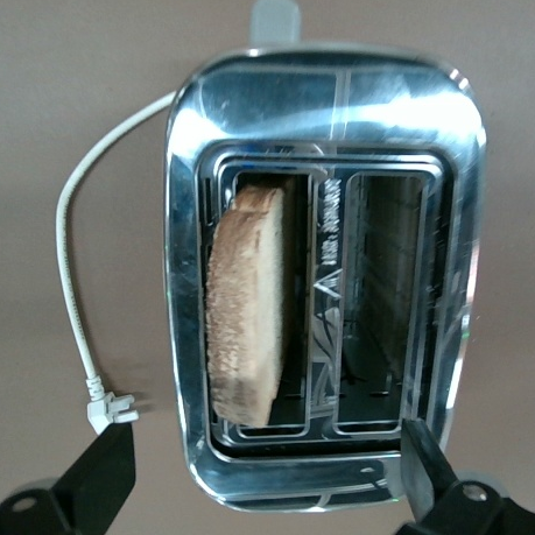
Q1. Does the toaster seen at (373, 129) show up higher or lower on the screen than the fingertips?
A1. higher

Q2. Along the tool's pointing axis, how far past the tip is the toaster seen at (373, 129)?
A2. 4.4 centimetres

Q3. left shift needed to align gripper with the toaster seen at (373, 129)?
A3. no

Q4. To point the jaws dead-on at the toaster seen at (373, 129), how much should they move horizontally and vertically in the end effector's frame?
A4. right by 4.3 centimetres; up by 11.6 centimetres

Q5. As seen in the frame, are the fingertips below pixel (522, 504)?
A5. no

